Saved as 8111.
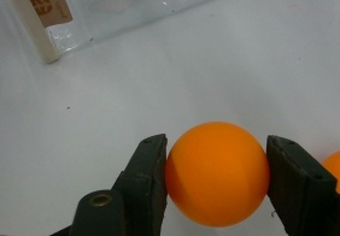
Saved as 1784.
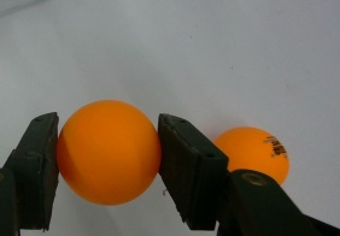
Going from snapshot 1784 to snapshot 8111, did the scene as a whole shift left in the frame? no
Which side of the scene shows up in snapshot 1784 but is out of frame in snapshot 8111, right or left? right
